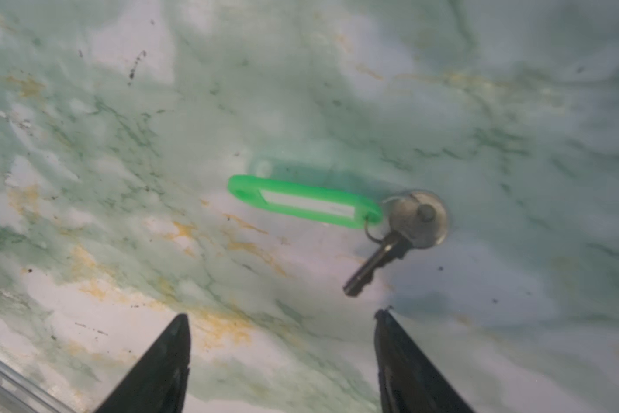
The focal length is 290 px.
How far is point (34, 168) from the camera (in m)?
0.142
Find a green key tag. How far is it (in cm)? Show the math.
Pixel: (319, 204)
Endpoints: (227, 186), (382, 216)
Span in pixels = √((382 - 227)² + (216 - 186)²) = 158 px
Actual span ≈ 5.1 cm
Depth = focal length × actual span / span in pixels = 290 × 5.1 / 158 = 9.4 cm
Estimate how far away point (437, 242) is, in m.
0.090
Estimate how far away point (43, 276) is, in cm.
17.3
